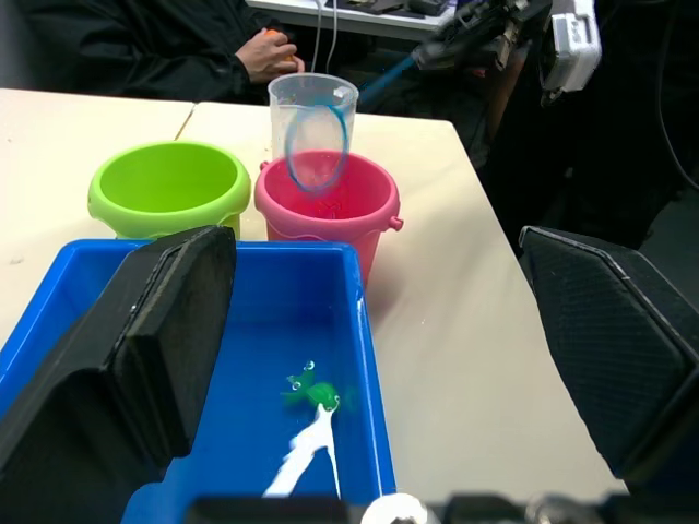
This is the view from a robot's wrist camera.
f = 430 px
Operator: What's the z-distance of pixel x=628, y=437 from the camera?
Robot: Looks like 6.5 cm.
Operator: Tell me how far into the scene pixel x=153, y=164 sits, measured from the camera.
Robot: Maybe 35.5 cm.
Operator: Determine whether pixel x=261, y=64 is positioned farther from the camera than pixel x=218, y=276. Answer yes or no.
Robot: yes
Operator: I need to know if pixel x=464, y=296 is closer than 20 cm to the camera. Answer yes or no.
Robot: no
Operator: Say whether pixel x=317, y=285 is located less than 10 cm from the camera that shot this. Answer yes or no.
Robot: no
Operator: At what distance from the camera does pixel x=646, y=437 appear?
Robot: Its depth is about 6.2 cm.
